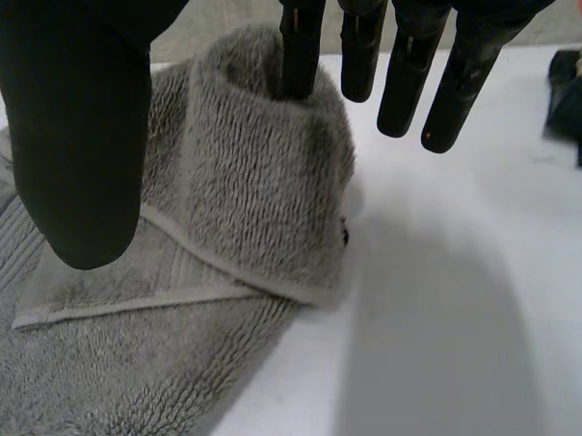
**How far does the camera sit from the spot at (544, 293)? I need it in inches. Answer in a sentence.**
The distance between the camera and the spot at (544, 293) comes out to 7.1 inches.

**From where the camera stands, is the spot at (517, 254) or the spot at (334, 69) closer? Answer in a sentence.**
Comparing the spot at (517, 254) and the spot at (334, 69), the smaller distance from the camera belongs to the spot at (517, 254).

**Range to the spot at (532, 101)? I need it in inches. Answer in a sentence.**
The spot at (532, 101) is at a depth of 14.5 inches.

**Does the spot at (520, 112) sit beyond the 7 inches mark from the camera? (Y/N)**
Y

